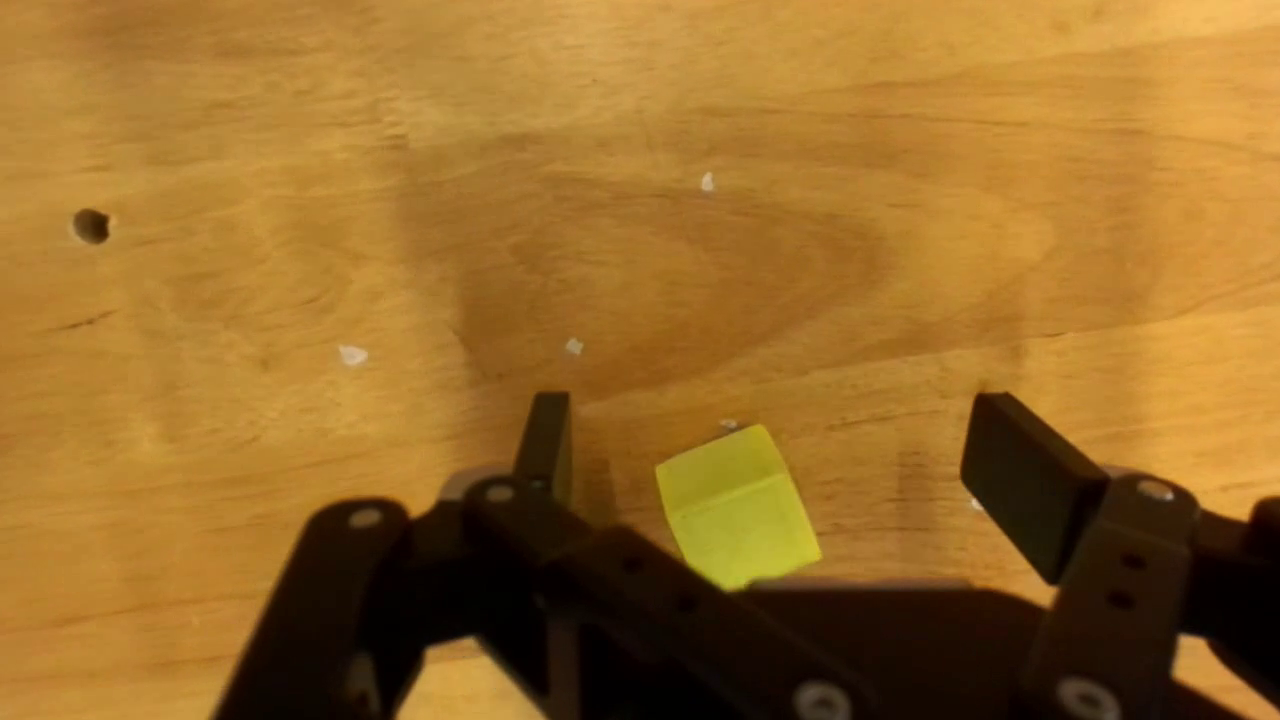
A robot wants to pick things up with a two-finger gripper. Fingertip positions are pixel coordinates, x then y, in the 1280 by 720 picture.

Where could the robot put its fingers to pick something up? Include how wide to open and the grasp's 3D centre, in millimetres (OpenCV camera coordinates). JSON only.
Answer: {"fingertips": [[636, 526], [822, 461]], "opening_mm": 56, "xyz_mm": [24, 38, 209]}

